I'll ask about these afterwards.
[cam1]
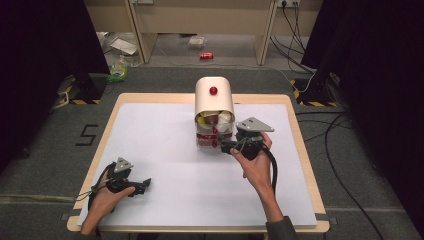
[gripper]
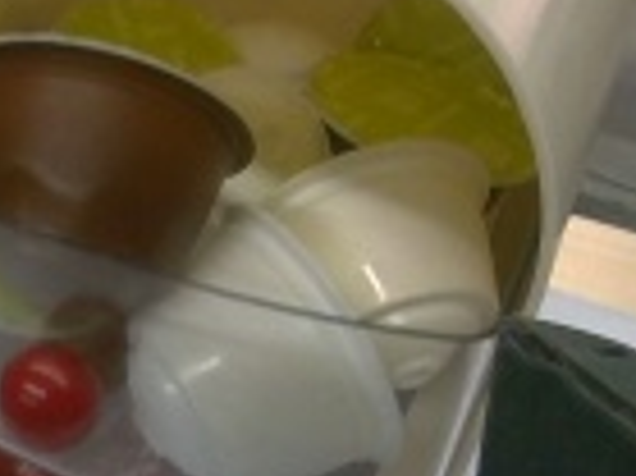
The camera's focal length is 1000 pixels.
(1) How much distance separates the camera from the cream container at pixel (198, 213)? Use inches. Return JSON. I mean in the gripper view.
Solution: {"value_in": 6.5}
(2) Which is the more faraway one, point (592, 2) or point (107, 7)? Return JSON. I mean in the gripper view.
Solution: {"value": "point (107, 7)"}
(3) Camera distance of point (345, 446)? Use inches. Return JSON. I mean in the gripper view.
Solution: {"value_in": 6.5}
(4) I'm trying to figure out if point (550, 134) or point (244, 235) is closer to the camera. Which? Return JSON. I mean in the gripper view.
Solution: {"value": "point (550, 134)"}
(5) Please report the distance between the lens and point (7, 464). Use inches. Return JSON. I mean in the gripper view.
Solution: {"value_in": 7.8}
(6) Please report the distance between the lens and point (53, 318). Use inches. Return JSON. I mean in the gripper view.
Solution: {"value_in": 6.2}
